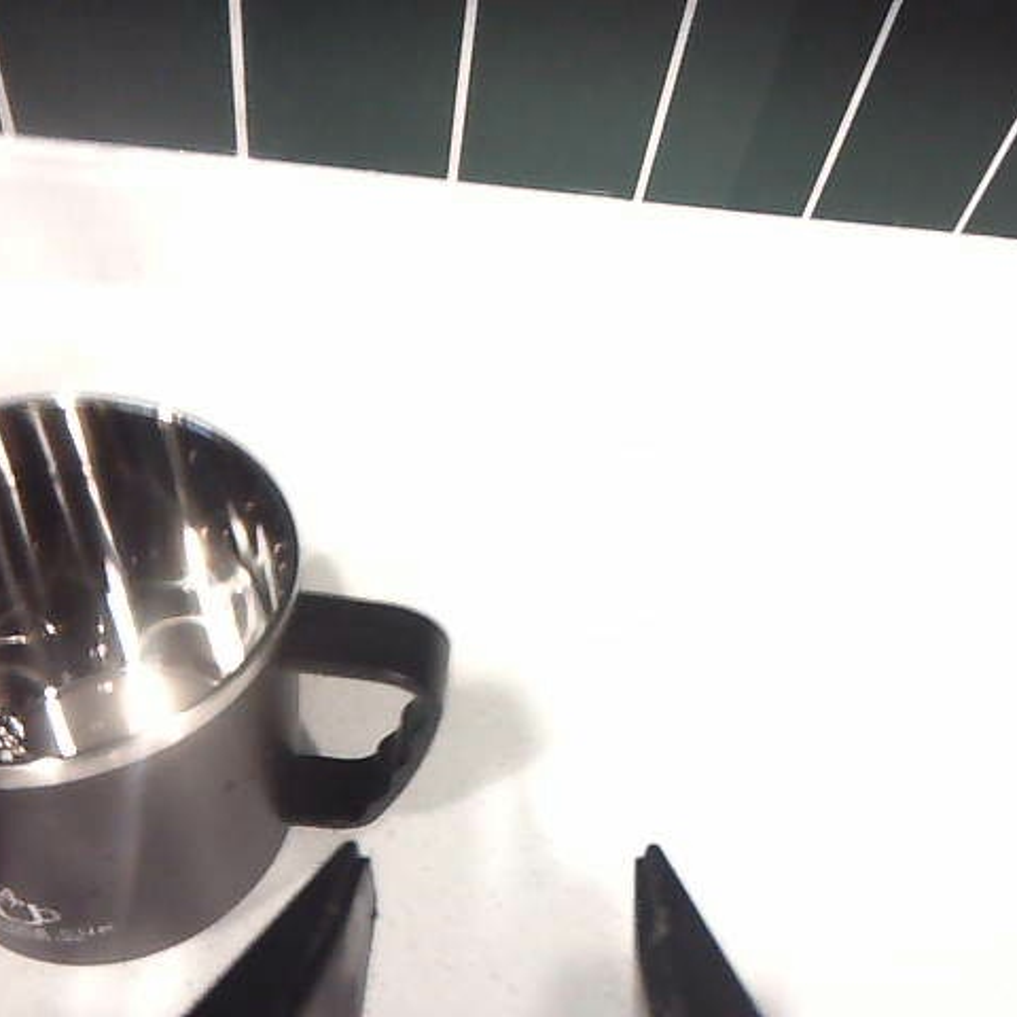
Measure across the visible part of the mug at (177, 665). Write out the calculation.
Physical span ≈ 12.4 cm
Endpoints: (177, 414), (177, 941)
Span in the image = 941 − 414 = 527 px
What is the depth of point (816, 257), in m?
0.43
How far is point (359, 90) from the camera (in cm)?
34.6
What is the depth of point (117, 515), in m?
0.23
